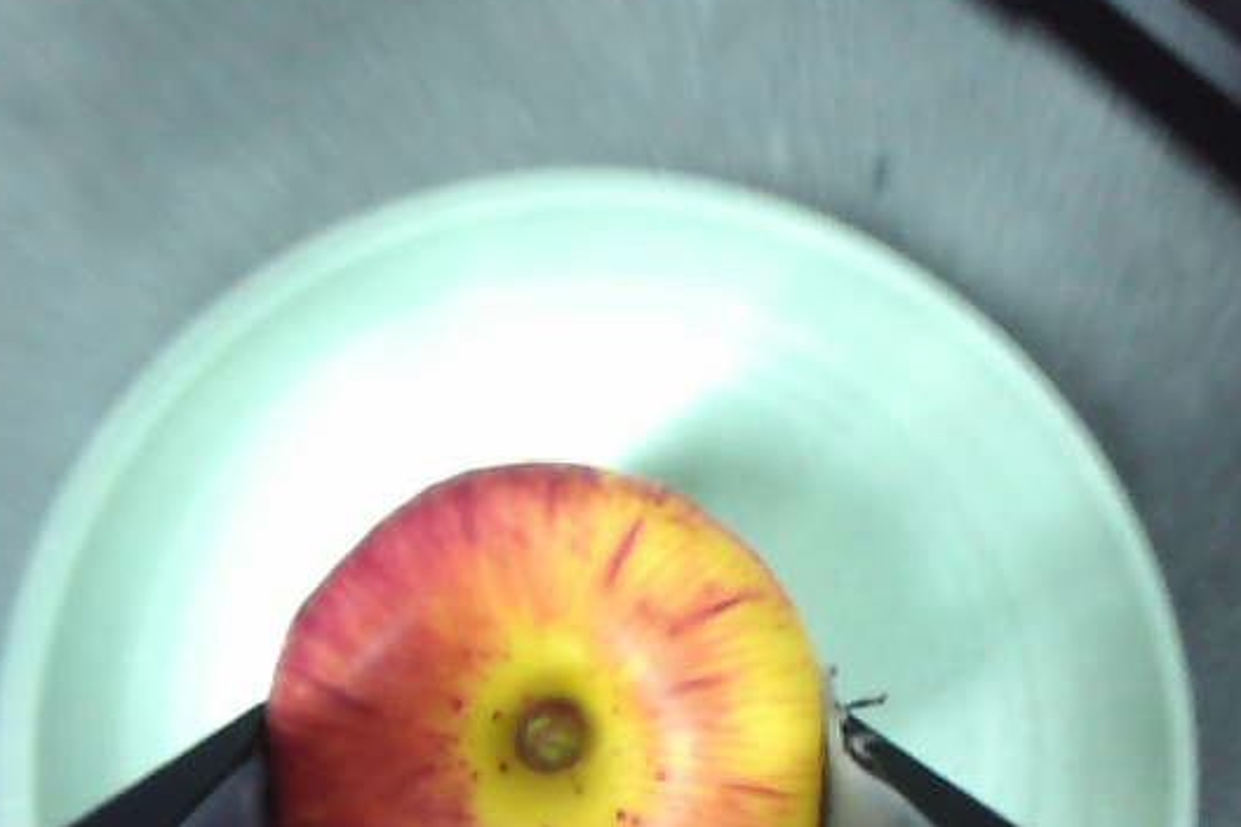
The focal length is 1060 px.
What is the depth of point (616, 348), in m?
0.21
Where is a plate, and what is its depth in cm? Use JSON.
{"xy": [703, 337], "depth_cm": 20.1}
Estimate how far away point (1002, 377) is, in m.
0.18
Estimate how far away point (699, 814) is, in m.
0.12
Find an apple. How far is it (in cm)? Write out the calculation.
Location: (546, 706)
Edges: (272, 758), (824, 730)
Apparent size = √((824 - 272)² + (758 - 730)²) = 553 px
Actual size ≈ 6.2 cm
Distance = focal length × actual size / apparent size = 1060 × 6.2 / 553 = 11.9 cm
